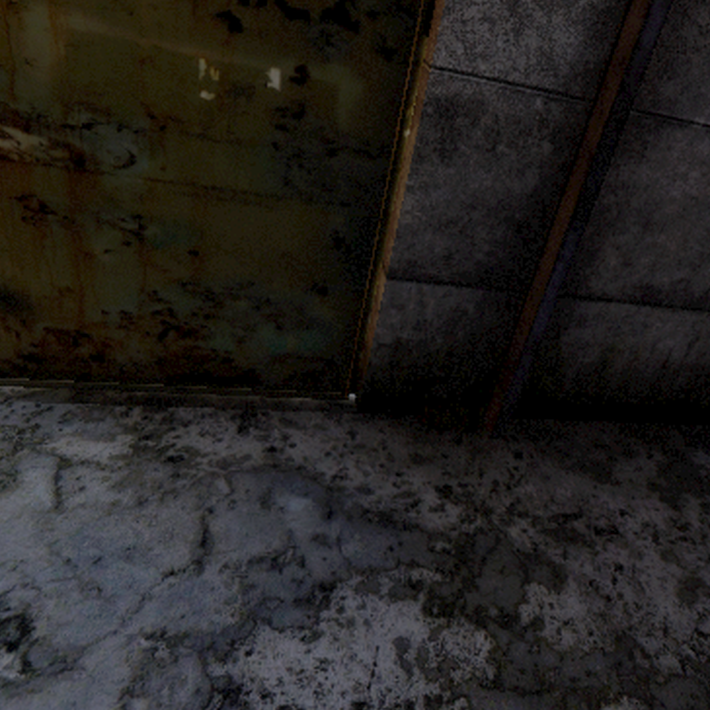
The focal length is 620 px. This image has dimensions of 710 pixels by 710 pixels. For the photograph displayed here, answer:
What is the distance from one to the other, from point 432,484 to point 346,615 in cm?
116

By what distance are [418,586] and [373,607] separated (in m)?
0.30

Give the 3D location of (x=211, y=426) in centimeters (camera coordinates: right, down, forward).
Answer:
(-95, 49, 448)

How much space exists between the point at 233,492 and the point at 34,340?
5.49 feet

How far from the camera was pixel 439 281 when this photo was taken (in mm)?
4196

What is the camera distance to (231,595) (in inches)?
136

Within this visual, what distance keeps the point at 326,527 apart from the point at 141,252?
2.06 metres

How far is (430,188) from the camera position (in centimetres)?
380

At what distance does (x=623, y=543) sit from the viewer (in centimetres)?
408

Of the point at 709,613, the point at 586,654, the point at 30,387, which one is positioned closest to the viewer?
the point at 586,654

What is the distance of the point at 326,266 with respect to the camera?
4.29m

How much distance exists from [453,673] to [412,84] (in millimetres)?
3281

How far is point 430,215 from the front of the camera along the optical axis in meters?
3.90

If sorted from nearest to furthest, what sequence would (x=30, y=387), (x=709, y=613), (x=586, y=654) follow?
(x=586, y=654) → (x=709, y=613) → (x=30, y=387)

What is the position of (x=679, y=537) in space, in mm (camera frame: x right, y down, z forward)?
(2329, 1305, 4197)

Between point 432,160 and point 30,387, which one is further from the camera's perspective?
point 30,387

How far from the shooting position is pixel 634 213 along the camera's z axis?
403 centimetres

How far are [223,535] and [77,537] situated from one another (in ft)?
2.46

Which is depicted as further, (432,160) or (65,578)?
(432,160)

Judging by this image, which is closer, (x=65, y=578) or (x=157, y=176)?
(x=65, y=578)

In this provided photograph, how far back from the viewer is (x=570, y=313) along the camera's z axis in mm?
4463

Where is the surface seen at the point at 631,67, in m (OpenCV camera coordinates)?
(1.52, -1.58, 3.22)

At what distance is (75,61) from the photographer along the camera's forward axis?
3.46 meters
